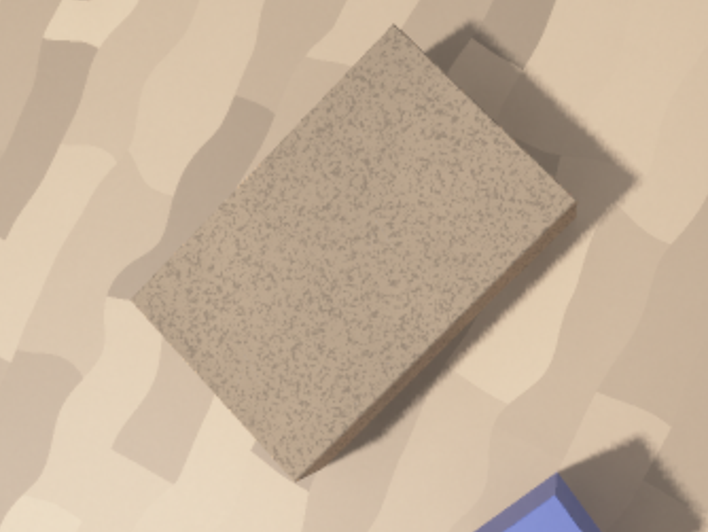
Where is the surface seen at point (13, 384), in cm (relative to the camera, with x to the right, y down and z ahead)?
(-16.3, 6.0, 37.0)

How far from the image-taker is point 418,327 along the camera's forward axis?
0.273 metres

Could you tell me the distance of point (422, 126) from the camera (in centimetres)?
28.2

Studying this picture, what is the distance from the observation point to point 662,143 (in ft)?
0.942

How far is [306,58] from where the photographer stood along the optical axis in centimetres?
34.2

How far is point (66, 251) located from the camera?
36.9cm

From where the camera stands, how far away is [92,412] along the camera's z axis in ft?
1.167

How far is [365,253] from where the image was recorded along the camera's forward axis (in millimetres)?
283

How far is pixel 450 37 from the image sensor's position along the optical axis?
322 mm

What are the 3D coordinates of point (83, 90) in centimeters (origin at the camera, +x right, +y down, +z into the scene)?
(-12.9, -8.5, 37.6)
